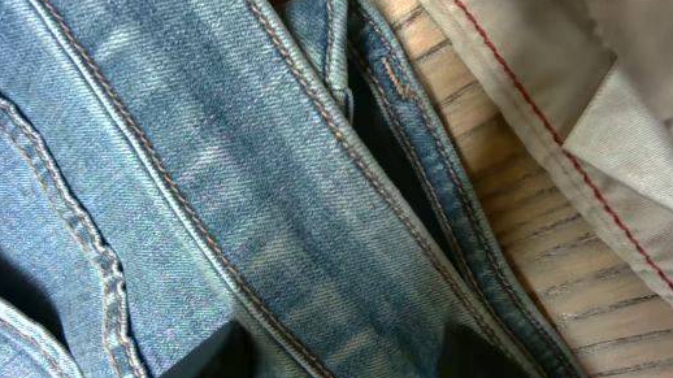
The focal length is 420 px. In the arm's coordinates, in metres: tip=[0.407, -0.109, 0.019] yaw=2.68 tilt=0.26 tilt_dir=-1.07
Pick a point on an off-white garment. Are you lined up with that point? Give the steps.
Off-white garment: pixel (641, 129)
Spot straight below the gripper: (353, 320)
Offset right in the picture ≈ 0.055 m
Offset up in the picture ≈ 0.050 m
Picture right, in the arm's axes = (cos(yaw), sin(yaw)) = (cos(2.68), sin(2.68)) = (-0.895, 0.445)
Picture up, in the arm's axes = (-sin(yaw), cos(yaw)) = (-0.445, -0.895)
Move = offset right × picture right + offset up × picture up = 0.055 × (-0.895, 0.445) + 0.050 × (-0.445, -0.895) = (-0.071, -0.020) m
Goal = tip + move = (0.407, -0.109) + (-0.071, -0.020) = (0.336, -0.129) m
Distance to move = √((-0.071)² + (-0.020)²) = 0.074 m
Lined up (within 0.02 m)? 0.074 ≥ 0.02, so no
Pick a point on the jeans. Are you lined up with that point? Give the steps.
Jeans: pixel (199, 174)
Spot straight below the gripper: (353, 320)
Offset right in the picture ≈ -0.037 m
Offset up in the picture ≈ 0.036 m
Picture right, in the arm's axes = (cos(yaw), sin(yaw)) = (cos(2.68), sin(2.68)) = (-0.895, 0.445)
Picture up, in the arm's axes = (-sin(yaw), cos(yaw)) = (-0.445, -0.895)
Move = offset right × picture right + offset up × picture up = -0.037 × (-0.895, 0.445) + 0.036 × (-0.445, -0.895) = (0.017, -0.049) m
Goal = tip + move = (0.407, -0.109) + (0.017, -0.049) = (0.424, -0.158) m
Distance to move = √(0.017² + (-0.049)²) = 0.052 m
Lined up (within 0.02 m)? 0.052 ≥ 0.02, so no
